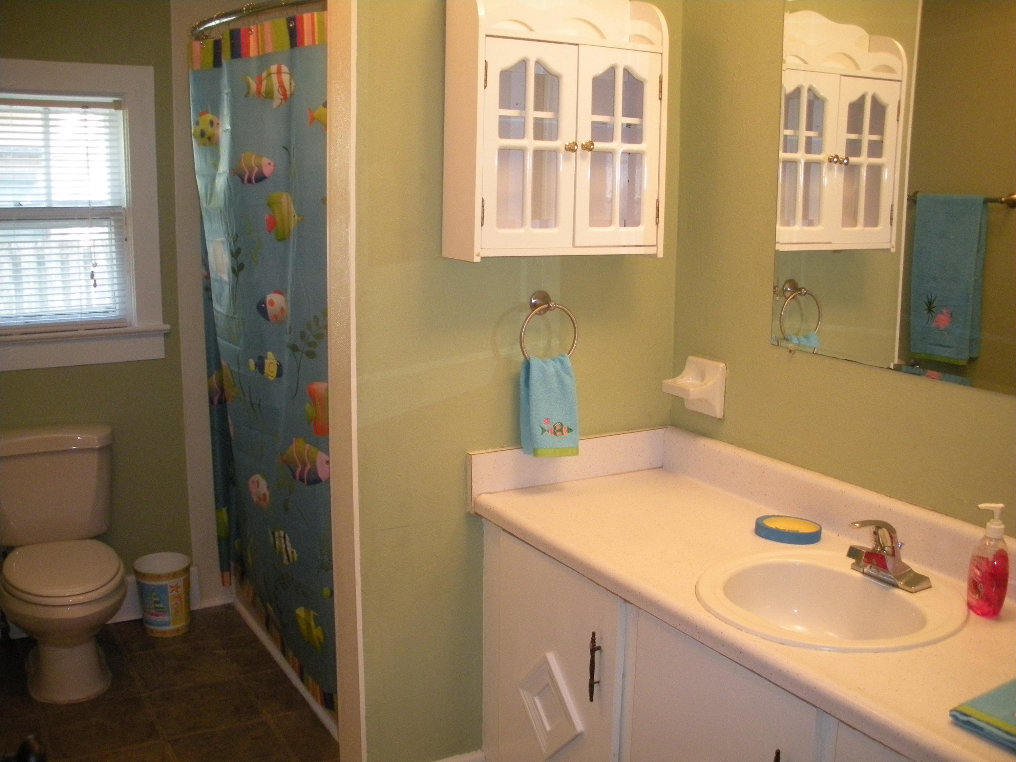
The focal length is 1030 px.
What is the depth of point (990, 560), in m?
1.67
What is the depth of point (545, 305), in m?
2.31
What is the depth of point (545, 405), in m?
2.33
